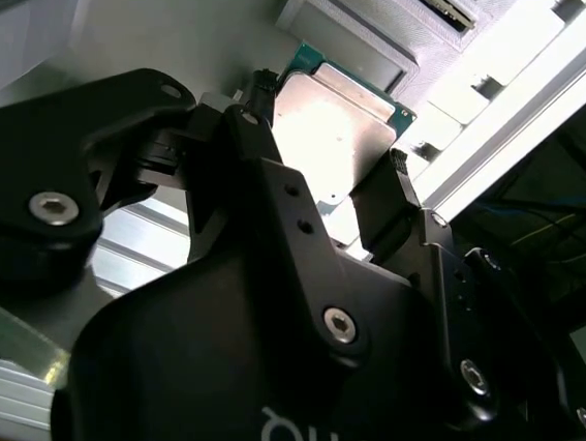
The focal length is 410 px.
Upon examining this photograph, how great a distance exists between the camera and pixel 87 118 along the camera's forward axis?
0.277 ft

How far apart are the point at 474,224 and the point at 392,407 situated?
130.5 cm

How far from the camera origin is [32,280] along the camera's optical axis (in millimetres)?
62

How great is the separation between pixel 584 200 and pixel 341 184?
1.317 m

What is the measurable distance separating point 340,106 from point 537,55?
99mm

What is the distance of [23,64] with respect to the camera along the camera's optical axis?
0.465ft

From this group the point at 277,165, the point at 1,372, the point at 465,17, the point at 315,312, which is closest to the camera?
the point at 315,312

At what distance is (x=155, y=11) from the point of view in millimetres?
164

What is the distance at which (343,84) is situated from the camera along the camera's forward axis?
0.143 m

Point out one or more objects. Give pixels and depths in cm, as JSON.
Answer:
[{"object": "cpu", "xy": [341, 131], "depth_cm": 15.1}]

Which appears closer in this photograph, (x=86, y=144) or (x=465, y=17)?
(x=86, y=144)

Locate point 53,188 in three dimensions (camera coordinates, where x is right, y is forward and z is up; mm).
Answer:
(-39, 67, 5)

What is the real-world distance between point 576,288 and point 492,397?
1.697 meters

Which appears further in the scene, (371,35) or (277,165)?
(371,35)

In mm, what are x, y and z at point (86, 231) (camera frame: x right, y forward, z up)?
(-32, 64, -2)

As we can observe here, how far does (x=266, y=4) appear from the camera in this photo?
0.161 metres

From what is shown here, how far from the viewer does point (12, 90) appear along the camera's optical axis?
0.189 m

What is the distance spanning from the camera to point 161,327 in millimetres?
63
